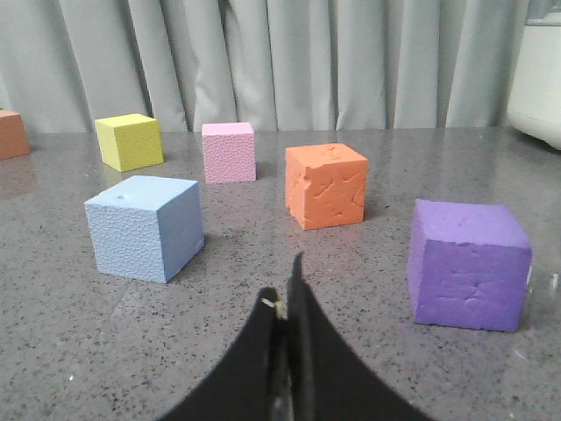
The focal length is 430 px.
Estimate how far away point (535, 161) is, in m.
0.562
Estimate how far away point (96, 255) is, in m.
0.330
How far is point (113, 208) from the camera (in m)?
0.308
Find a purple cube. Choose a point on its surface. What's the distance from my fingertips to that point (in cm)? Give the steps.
Where the fingertips would meet: pixel (288, 318), depth ≈ 11.7 cm
Purple cube: pixel (470, 252), depth ≈ 24.6 cm
Ahead = object depth − fingertip depth = 24.6 − 11.7 = 12.9 cm
Right of the fingertips ≈ 10.6 cm
Down from the fingertips ≈ -0.3 cm
Total distance = √(ahead² + right² + down²) = √(12.9² + 10.6² + (-0.3)²) = 16.7 cm
